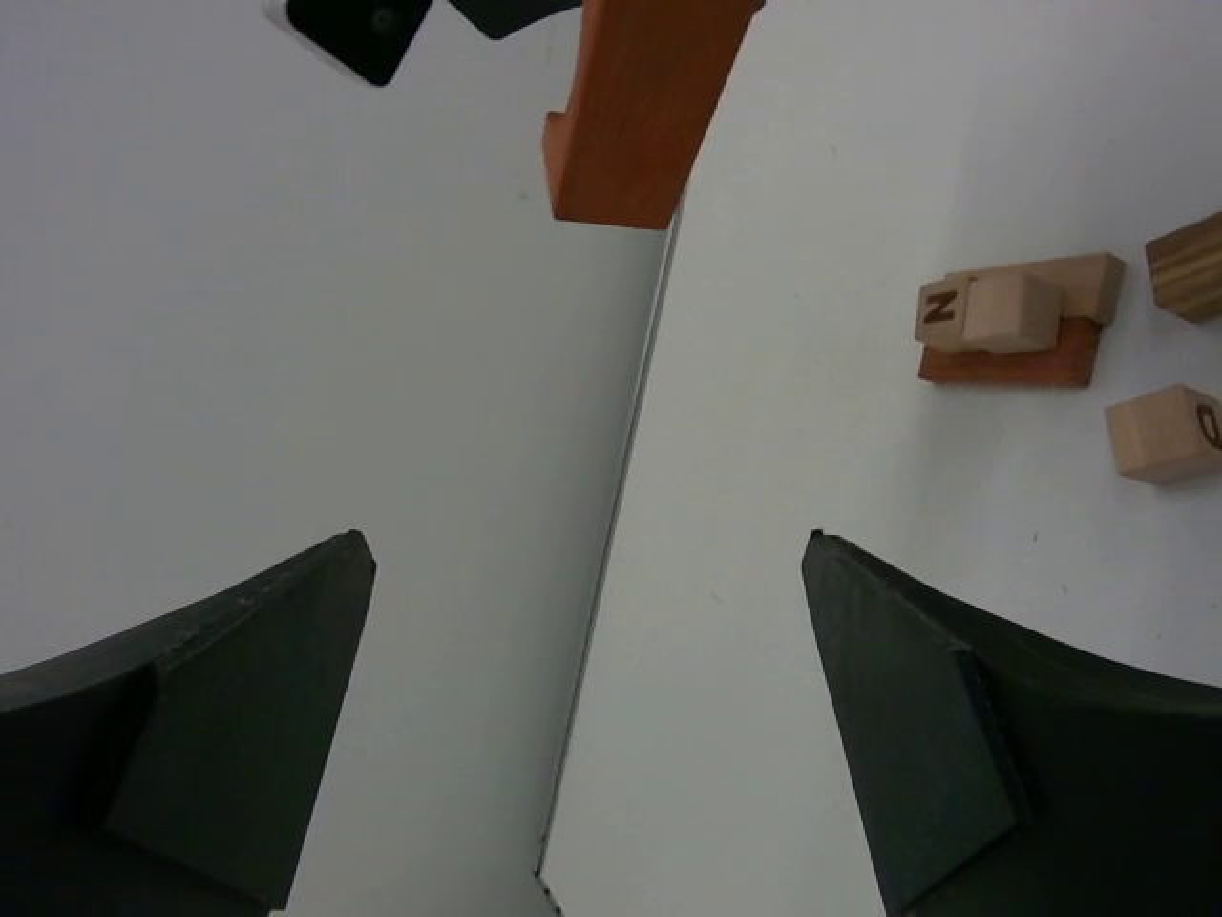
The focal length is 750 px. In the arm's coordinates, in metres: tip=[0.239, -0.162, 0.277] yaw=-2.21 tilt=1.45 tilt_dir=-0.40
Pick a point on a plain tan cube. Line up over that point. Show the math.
Plain tan cube: at (1165, 430)
Where the gripper would land: right of the image
Error right in the image ≈ 0.006 m (measured in the arm's xy plane; from this camera angle, the point appears left of the landing spot)
Error up in the image ≈ 0.081 m
Image right, in the arm's axes = (cos(yaw), sin(yaw)) = (cos(-2.21), sin(-2.21)) = (-0.597, -0.803)
Image up, in the arm's axes = (-sin(yaw), cos(yaw)) = (0.803, -0.597)
Move = error right × image right + error up × image up = 0.006 × (-0.597, -0.803) + 0.081 × (0.803, -0.597) = (0.061, -0.053) m
New position = tip + move = (0.239, -0.162) + (0.061, -0.053) = (0.300, -0.215) m
Distance to move = √(0.061² + (-0.053)²) = 0.081 m
Lined up to begin with (within 0.02 m)? 0.081 ≥ 0.02, so no
